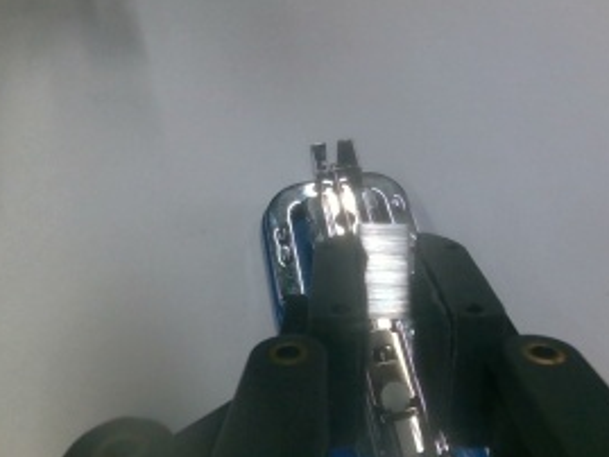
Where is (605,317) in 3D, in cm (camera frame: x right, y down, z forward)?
(10.8, 3.2, 16.7)

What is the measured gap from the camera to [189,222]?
201 millimetres

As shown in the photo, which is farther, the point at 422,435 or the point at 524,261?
the point at 524,261

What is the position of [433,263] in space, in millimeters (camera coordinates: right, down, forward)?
(24, 6, 89)

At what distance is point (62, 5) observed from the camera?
286mm

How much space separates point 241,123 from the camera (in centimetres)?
22.9

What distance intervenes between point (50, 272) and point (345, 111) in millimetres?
140

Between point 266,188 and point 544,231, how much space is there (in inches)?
4.48

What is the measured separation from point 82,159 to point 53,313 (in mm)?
73

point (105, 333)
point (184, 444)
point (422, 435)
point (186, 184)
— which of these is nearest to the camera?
point (184, 444)

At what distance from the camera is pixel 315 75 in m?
0.244

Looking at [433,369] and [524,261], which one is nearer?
[433,369]

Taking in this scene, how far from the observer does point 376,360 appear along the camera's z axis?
11.9cm

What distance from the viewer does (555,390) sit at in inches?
2.28

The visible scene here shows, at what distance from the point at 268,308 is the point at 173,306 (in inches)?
1.36

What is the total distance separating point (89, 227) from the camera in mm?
203

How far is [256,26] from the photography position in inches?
10.52
